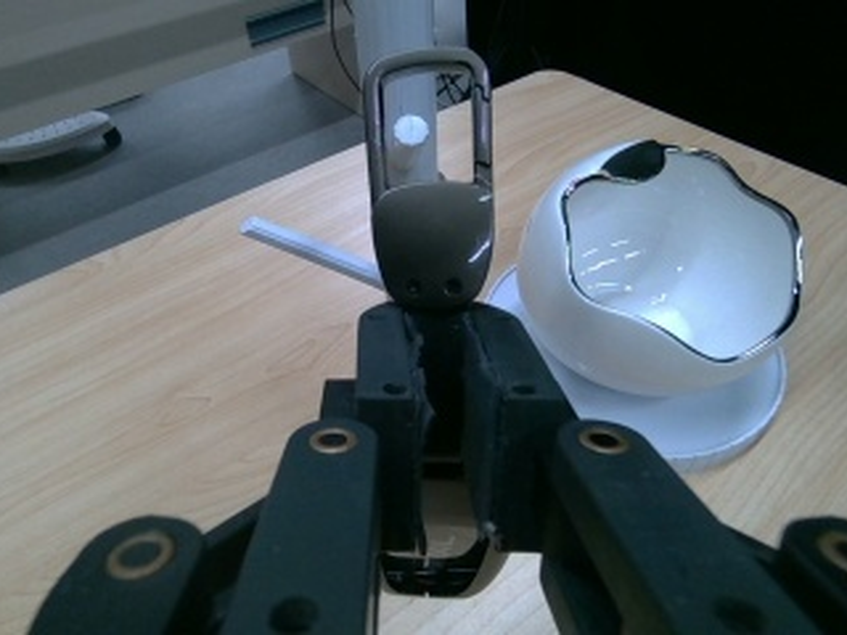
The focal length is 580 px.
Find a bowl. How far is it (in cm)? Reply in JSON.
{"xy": [657, 265], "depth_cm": 33.2}
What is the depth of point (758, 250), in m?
0.293
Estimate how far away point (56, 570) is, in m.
0.275
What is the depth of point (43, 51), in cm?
114.6
